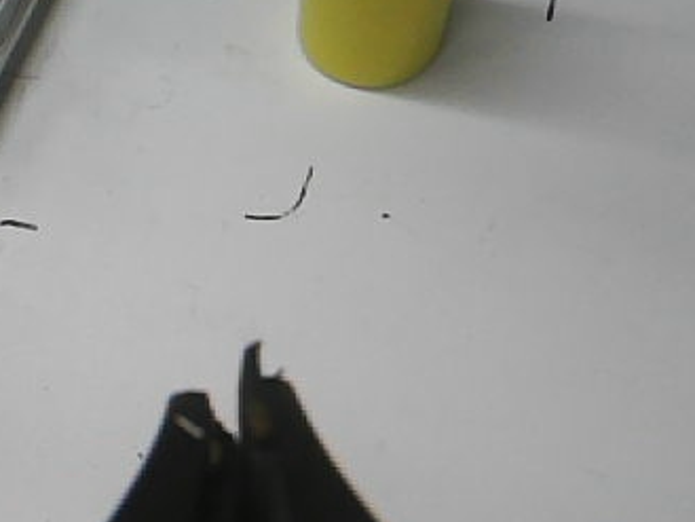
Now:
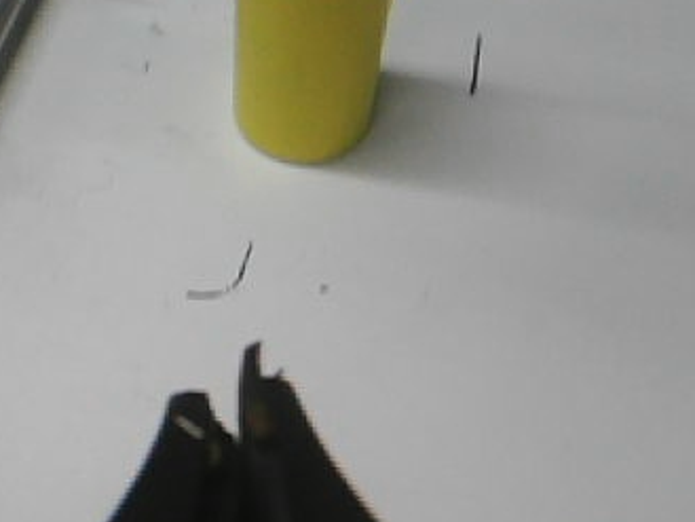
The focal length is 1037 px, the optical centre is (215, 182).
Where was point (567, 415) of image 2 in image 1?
[633, 356]
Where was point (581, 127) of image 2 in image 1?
[663, 59]
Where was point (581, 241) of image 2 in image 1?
[657, 179]
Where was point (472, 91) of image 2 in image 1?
[549, 18]
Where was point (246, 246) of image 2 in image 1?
[307, 170]
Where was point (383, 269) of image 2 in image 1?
[447, 200]
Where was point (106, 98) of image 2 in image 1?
[166, 14]
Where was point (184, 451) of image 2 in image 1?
on the gripper
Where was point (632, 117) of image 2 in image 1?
out of view
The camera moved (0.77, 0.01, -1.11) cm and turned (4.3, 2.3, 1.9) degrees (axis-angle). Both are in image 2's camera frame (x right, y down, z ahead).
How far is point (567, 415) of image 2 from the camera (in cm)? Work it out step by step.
In image 1: (633, 356)
Lens distortion: small
Without the rotation = (633, 356) rotated by (-4.3, -2.3, -1.9) degrees = (598, 420)
Disparity in x = 598 - 567 = 31 px
Pixels from centre = 598 - 215 = 383 px
Depth = (focal length * move right - pixels from centre * move ahead) / disparity = (1037 * 0.77 - 383 * (-1.11)) / 31 = (798.49 - (-425.13)) / 31 = 1223.62 / 31 = 39.5 cm
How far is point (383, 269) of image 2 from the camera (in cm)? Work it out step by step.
In image 1: (447, 200)
Lens distortion: small
Without the rotation = (447, 200) rotated by (-4.3, -2.3, -1.9) degrees = (406, 271)
Disparity in x = 406 - 383 = 23 px
Pixels from centre = 406 - 215 = 191 px
Depth = (focal length * move right - pixels from centre * move ahead) / disparity = (1037 * 0.77 - 191 * (-1.11)) / 23 = (798.49 - (-212.01)) / 23 = 1010.5 / 23 = 43.9 cm
